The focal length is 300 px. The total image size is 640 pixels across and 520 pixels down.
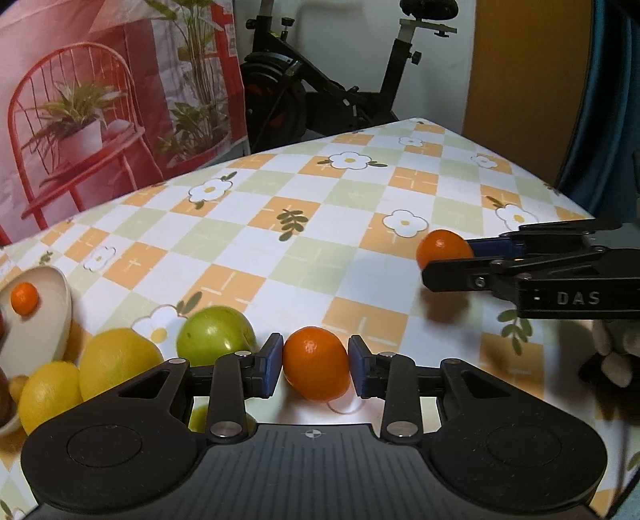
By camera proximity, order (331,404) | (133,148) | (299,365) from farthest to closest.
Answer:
(133,148)
(331,404)
(299,365)

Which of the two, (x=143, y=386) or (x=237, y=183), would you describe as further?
(x=237, y=183)

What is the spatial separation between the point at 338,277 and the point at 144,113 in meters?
0.882

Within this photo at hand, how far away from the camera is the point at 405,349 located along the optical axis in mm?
184

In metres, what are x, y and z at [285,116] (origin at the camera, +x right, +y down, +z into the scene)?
(-0.123, -0.677, 1.185)

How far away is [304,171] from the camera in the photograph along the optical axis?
14.04 inches

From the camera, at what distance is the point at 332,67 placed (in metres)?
1.196

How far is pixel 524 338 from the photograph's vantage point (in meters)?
0.175

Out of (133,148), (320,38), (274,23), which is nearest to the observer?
(133,148)

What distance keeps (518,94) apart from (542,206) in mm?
477

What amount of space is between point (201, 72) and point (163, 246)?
93.3cm

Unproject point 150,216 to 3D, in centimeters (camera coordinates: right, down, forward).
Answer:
(-19.4, -6.5, 31.4)

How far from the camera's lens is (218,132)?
3.456ft

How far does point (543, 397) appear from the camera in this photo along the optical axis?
14.3cm

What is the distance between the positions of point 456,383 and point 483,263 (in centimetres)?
9.0

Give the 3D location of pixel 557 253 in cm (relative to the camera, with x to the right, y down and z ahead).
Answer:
(16.6, -1.2, 15.4)

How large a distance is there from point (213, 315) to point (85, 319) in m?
0.158

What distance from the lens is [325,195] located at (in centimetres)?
31.3

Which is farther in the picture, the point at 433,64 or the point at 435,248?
the point at 433,64

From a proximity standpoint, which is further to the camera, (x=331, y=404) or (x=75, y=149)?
(x=75, y=149)

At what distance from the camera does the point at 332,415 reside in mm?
157

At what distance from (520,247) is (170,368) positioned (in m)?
0.209

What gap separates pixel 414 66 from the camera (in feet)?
3.427
